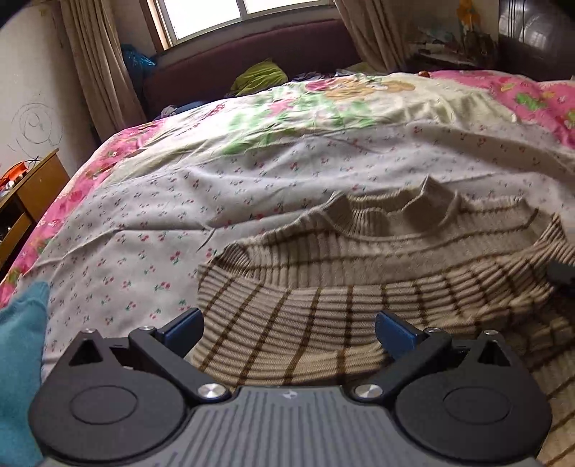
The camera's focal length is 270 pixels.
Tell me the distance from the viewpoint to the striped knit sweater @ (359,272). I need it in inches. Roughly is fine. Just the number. 9
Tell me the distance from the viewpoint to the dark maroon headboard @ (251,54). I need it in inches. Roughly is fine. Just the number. 59
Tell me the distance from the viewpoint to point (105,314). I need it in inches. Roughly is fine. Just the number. 9
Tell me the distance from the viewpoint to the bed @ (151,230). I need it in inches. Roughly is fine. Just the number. 13
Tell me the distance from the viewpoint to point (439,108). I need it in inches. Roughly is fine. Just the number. 17
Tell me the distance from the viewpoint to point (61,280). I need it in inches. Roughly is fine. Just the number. 12
